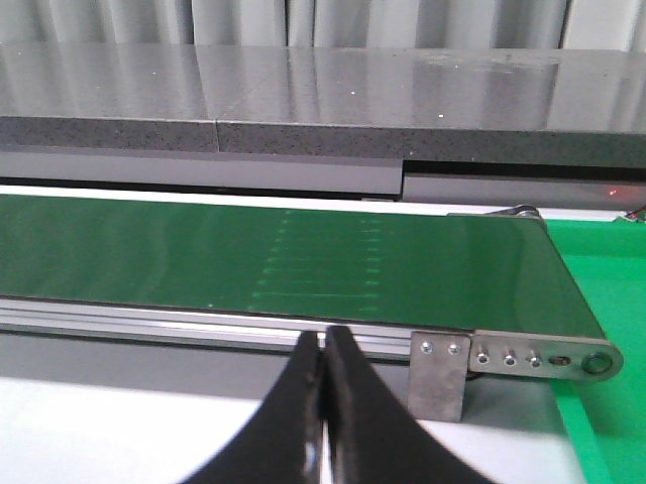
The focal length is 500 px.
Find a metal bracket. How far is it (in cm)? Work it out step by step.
Pixel: (438, 353)
Edges: (409, 374), (465, 378)
Span in pixels = sqrt((465 - 409)^2 + (378 - 374)^2) = 56 px
True span ≈ 3.3 cm
Depth = focal length * true span / span in pixels = 500 * 3.3 / 56 = 29.5 cm
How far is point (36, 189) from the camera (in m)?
0.660
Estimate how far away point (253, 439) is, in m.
0.071
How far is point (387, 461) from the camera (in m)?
0.065
